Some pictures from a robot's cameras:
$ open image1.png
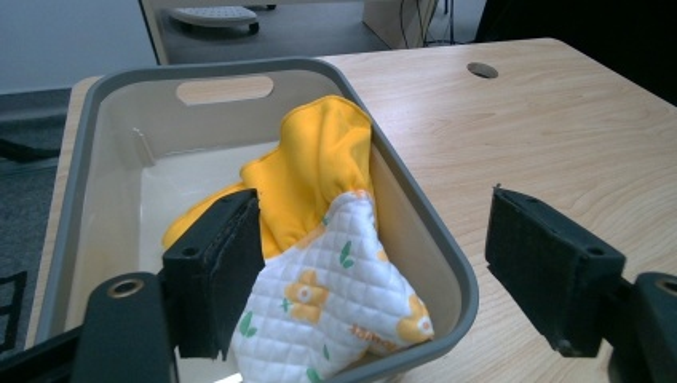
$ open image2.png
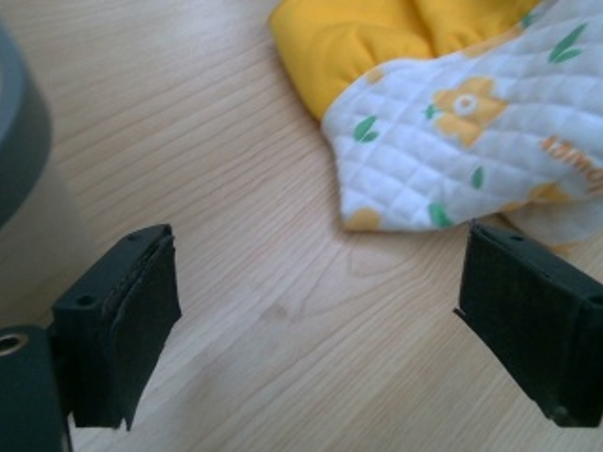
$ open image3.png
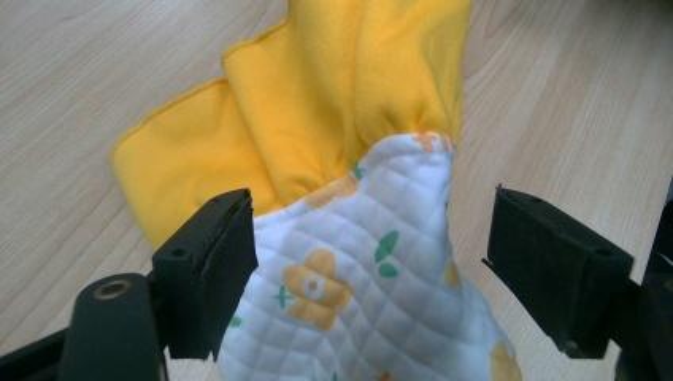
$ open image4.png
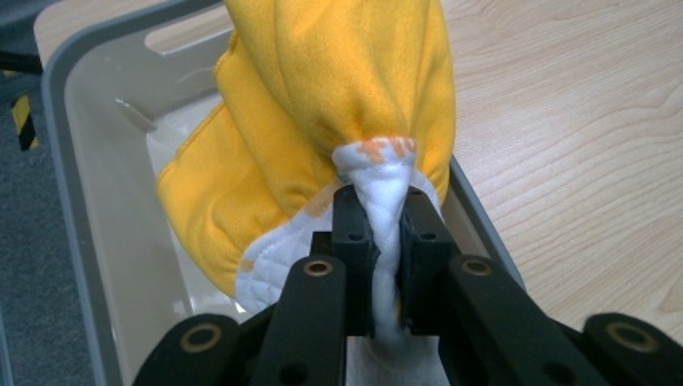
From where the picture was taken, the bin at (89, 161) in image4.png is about 21.0 cm away.
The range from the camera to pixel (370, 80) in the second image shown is 18.7 cm.
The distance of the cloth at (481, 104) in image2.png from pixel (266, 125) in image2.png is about 9.6 cm.
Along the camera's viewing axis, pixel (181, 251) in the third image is 6.8 cm out.
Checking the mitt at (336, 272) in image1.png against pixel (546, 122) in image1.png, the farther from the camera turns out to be pixel (546, 122) in image1.png.
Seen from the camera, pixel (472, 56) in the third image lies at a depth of 21.8 cm.
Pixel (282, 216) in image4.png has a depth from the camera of 13.9 cm.
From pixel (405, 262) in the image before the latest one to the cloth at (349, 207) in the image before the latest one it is 3.4 cm.
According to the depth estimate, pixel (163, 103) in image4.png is 28.0 cm from the camera.
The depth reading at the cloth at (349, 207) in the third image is 12.8 cm.
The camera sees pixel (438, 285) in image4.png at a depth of 7.8 cm.
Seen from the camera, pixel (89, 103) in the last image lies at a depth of 22.9 cm.
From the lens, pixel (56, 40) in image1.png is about 116.3 cm away.
